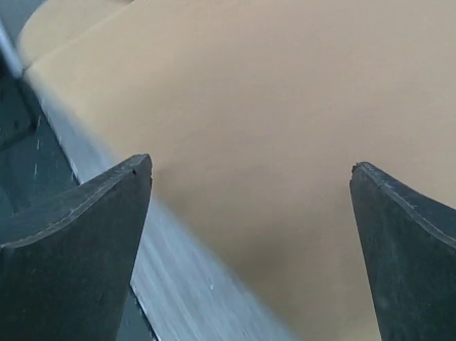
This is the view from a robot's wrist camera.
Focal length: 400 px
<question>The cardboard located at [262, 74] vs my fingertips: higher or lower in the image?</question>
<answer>The cardboard located at [262, 74] is higher in the image.</answer>
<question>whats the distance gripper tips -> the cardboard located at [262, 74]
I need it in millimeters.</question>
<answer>My estimate: 79 millimeters.</answer>
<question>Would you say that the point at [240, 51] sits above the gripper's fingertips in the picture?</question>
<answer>Yes.</answer>
